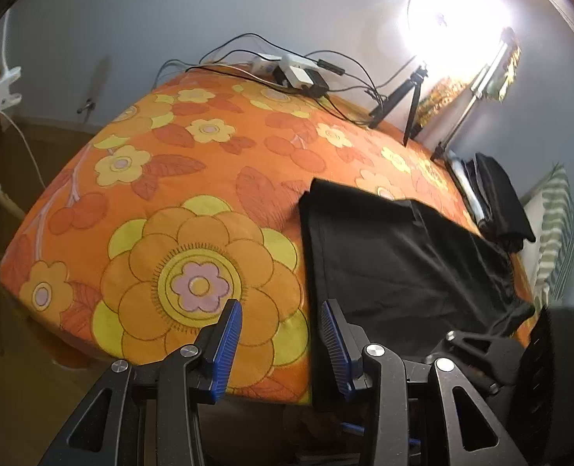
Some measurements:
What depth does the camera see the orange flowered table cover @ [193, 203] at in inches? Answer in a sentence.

Measured from the camera, the orange flowered table cover @ [193, 203] is 8.1 in away.

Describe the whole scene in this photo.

A dark garment that looks like a pair of pants lies partly folded on a surface covered with an orange flower-patterned cloth, with some of it hanging over the front edge. Cables and small electronic devices sit at the back near the wall, beside a bright light and a black object on the right. Black gripper fingers reach in from the bottom of the view.

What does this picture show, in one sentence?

Black gripper fingers are in front of a dark garment draped on an orange floral-covered surface, with cables and electronics near the wall behind it.

